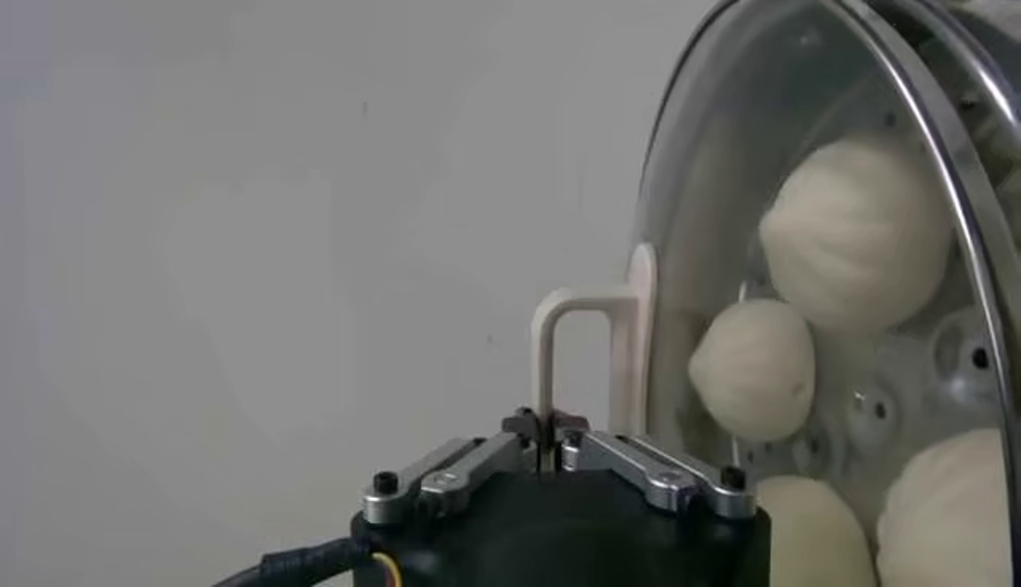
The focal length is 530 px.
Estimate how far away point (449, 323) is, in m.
0.556
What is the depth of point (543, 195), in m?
0.527
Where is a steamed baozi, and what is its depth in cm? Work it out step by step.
Pixel: (753, 359)
Edge pixels: (752, 300), (752, 439)
Apparent size = 439 - 300 = 139 px
True size ~ 7.3 cm
Depth = focal length * true size / apparent size = 530 * 7.3 / 139 = 27.8 cm
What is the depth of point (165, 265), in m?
0.551
